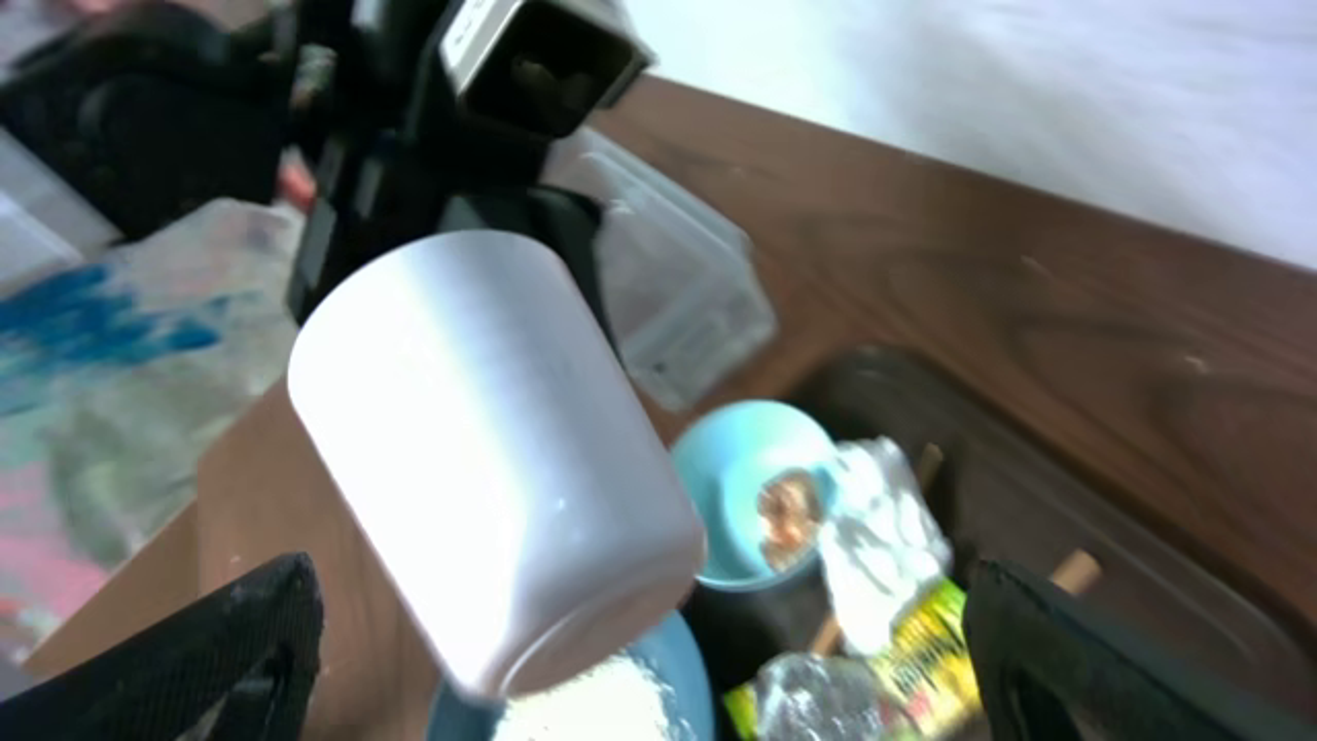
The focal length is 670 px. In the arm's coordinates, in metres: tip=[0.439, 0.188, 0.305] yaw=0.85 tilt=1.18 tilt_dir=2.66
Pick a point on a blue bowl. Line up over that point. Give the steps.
Blue bowl: pixel (756, 439)
Where the gripper would land: below the image
Gap right in the image ~ -0.082 m
Gap up in the image ~ 0.217 m
Image right, in the arm's axes = (cos(yaw), sin(yaw)) = (cos(0.85), sin(0.85)) = (0.660, 0.751)
Image up, in the arm's axes = (-sin(yaw), cos(yaw)) = (-0.751, 0.660)
Move = gap right * image right + gap up * image up = -0.082 * (0.660, 0.751) + 0.217 * (-0.751, 0.660) = (-0.217, 0.082) m
Goal = tip + move = (0.439, 0.188) + (-0.217, 0.082) = (0.222, 0.270) m
Distance to move = sqrt((-0.217)**2 + 0.082**2) = 0.232 m
Lined up to begin with (within 0.02 m)? 0.232 >= 0.02, so no
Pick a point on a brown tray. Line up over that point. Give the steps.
Brown tray: pixel (1021, 511)
Where the gripper would land: below the image
Gap right in the image ~ 0.059 m
Gap up in the image ~ 0.138 m
Image right, in the arm's axes = (cos(yaw), sin(yaw)) = (cos(0.85), sin(0.85)) = (0.660, 0.751)
Image up, in the arm's axes = (-sin(yaw), cos(yaw)) = (-0.751, 0.660)
Move = gap right * image right + gap up * image up = 0.059 * (0.660, 0.751) + 0.138 * (-0.751, 0.660) = (-0.065, 0.135) m
Goal = tip + move = (0.439, 0.188) + (-0.065, 0.135) = (0.374, 0.323) m
Distance to move = sqrt((-0.065)**2 + 0.135**2) = 0.150 m
Lined up to begin with (within 0.02 m)? 0.150 >= 0.02, so no
